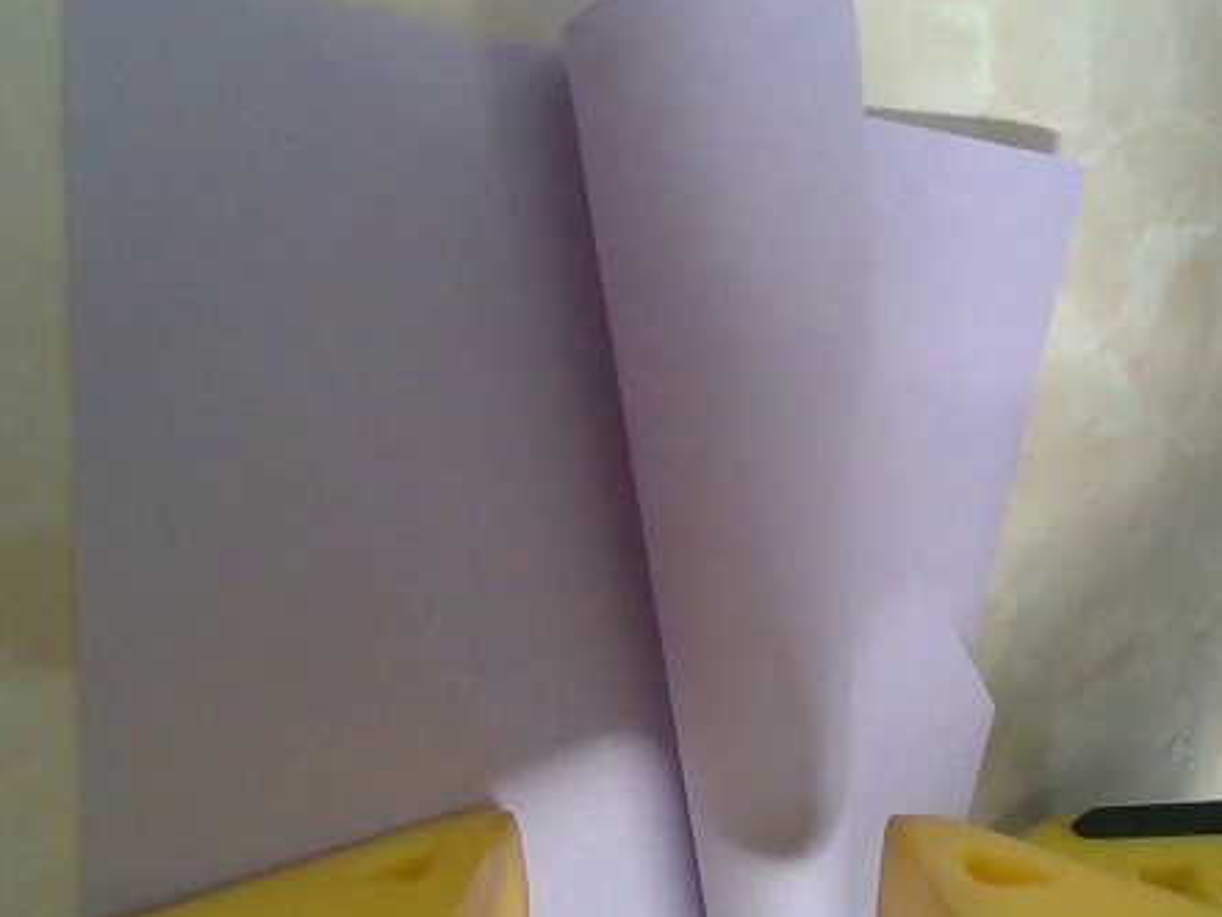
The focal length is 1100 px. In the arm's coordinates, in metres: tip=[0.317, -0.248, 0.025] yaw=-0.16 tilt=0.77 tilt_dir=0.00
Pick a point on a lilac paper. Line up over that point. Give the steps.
Lilac paper: at (364, 610)
Where the gripper would land: (613, 806)
Error right in the picture ~ -0.023 m
Error up in the picture ~ 0.028 m
Picture right, in the arm's axes = (cos(yaw), sin(yaw)) = (cos(-0.16), sin(-0.16)) = (0.987, -0.159)
Picture up, in the arm's axes = (-sin(yaw), cos(yaw)) = (0.159, 0.987)
Move = error right * picture right + error up * picture up = -0.023 * (0.987, -0.159) + 0.028 * (0.159, 0.987) = (-0.018, 0.031) m
New position = tip + move = (0.317, -0.248) + (-0.018, 0.031) = (0.299, -0.217) m
Length of the move = sqrt((-0.018)**2 + 0.031**2) = 0.036 m
Lined up before moving (within 0.02 m)? 0.036 >= 0.02, so no
